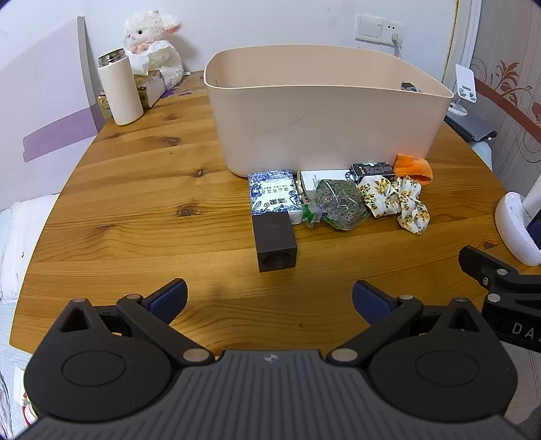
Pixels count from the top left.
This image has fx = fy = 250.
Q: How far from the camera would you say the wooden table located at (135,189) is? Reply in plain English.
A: Estimated at 29.4 cm.
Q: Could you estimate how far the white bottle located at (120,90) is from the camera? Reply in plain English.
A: The camera is 36.3 cm from the white bottle located at (120,90).
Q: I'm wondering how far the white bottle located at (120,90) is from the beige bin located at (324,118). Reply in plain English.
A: About 38.5 cm.
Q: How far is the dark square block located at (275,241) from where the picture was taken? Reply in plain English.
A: Roughly 20.1 cm.
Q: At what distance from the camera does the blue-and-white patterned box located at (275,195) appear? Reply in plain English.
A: It's roughly 24.6 cm from the lens.
